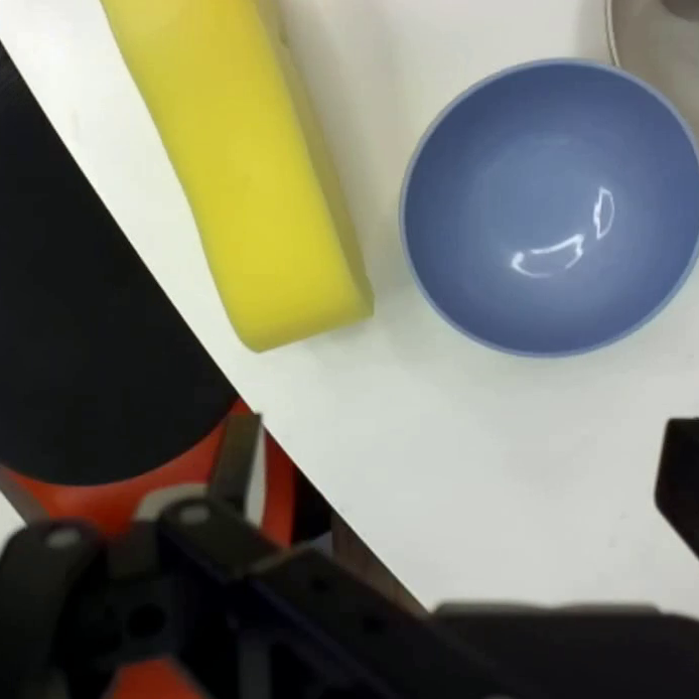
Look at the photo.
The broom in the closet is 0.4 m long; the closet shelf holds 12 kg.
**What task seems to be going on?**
A gripper seems to be moving over a white table to handle the items on it.

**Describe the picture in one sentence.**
A blue bowl and a long yellow block-like object sit on a white surface, with black gripper parts at the edges and a black and red object beyond the table's edge.

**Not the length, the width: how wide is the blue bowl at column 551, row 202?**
It measures about 15.0cm.

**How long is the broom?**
0.4 m

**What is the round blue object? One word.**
Bowl

